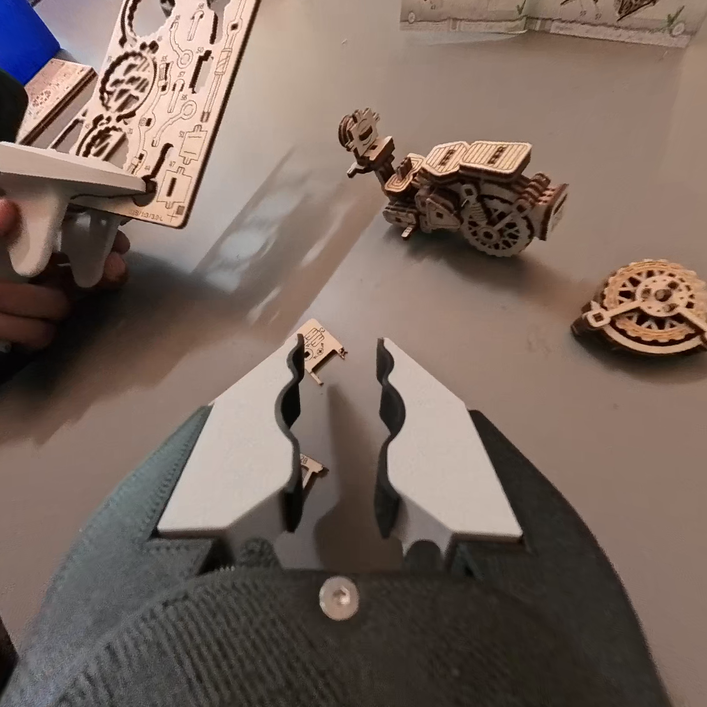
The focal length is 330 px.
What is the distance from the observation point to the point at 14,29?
0.37 meters

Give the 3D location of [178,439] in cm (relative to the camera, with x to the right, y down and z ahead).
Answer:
(-4.4, 2.1, 8.0)

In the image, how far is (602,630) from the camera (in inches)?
1.94

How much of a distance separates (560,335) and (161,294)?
0.23 m

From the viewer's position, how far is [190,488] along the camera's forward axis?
0.223 feet

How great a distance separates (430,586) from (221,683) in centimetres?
3.1

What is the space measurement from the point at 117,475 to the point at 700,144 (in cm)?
33.8

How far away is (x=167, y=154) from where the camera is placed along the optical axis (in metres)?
0.16

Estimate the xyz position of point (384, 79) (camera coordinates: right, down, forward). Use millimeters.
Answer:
(21, -193, 246)

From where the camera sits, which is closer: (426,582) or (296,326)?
(426,582)

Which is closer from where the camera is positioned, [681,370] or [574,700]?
[574,700]

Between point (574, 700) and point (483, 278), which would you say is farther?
point (483, 278)

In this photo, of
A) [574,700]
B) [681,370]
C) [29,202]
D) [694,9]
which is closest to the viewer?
[574,700]

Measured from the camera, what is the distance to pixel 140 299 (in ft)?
0.72

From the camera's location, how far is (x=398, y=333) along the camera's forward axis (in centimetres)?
16.8

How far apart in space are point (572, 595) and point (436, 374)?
4.20 inches

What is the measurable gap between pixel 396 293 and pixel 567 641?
0.493 ft

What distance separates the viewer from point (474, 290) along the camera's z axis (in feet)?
0.55

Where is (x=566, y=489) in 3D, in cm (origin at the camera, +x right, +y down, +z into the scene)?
(8.1, 5.2, 12.7)

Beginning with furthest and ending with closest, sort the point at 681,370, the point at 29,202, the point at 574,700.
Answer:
the point at 29,202
the point at 681,370
the point at 574,700

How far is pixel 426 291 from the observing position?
17.4cm

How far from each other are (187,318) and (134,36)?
0.15 metres

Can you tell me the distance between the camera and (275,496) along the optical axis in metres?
0.07
